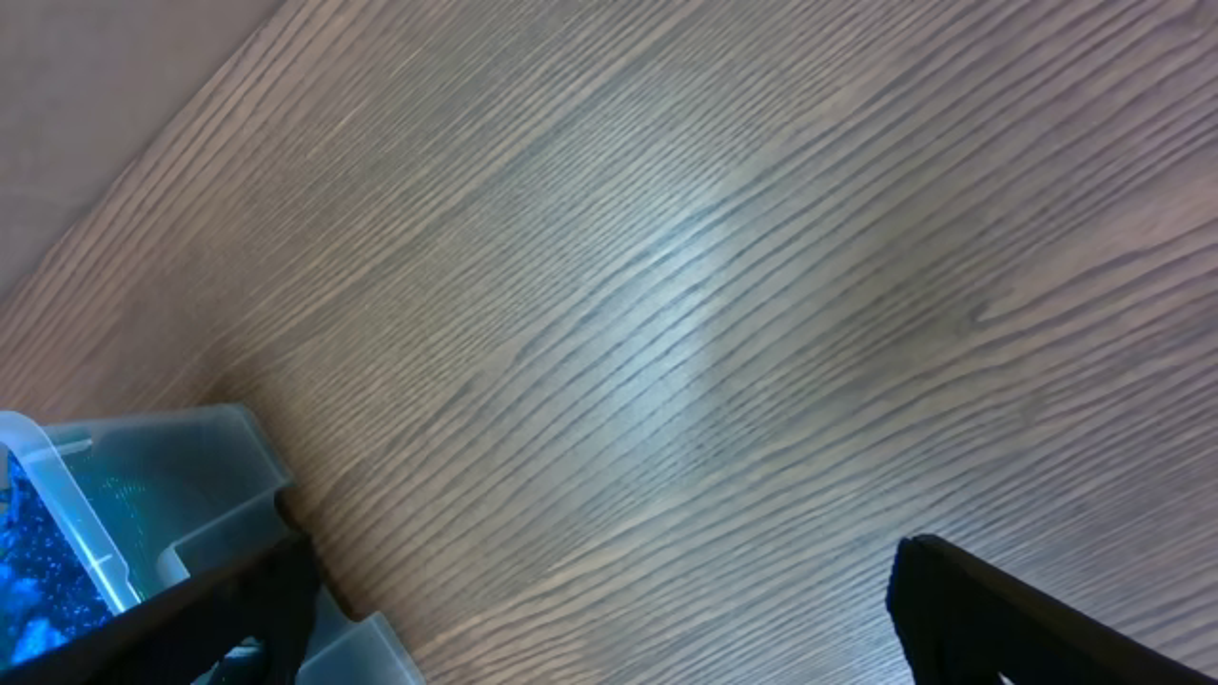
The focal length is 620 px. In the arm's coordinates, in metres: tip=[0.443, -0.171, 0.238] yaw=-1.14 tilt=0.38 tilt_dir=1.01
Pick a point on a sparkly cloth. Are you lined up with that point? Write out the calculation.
Sparkly cloth: pixel (52, 606)
Where the gripper would land: (704, 355)
Gap right in the picture ≈ -0.311 m
Gap up in the picture ≈ -0.121 m
Picture right, in the arm's axes = (cos(yaw), sin(yaw)) = (cos(-1.14), sin(-1.14)) = (0.418, -0.909)
Picture up, in the arm's axes = (-sin(yaw), cos(yaw)) = (0.909, 0.418)
Move = gap right * picture right + gap up * picture up = -0.311 * (0.418, -0.909) + (-0.121) * (0.909, 0.418) = (-0.240, 0.232) m
New position = tip + move = (0.443, -0.171) + (-0.240, 0.232) = (0.203, 0.061) m
Distance to move = sqrt((-0.240)^2 + 0.232^2) = 0.334 m
Lined up (within 0.02 m)? 0.334 >= 0.02, so no
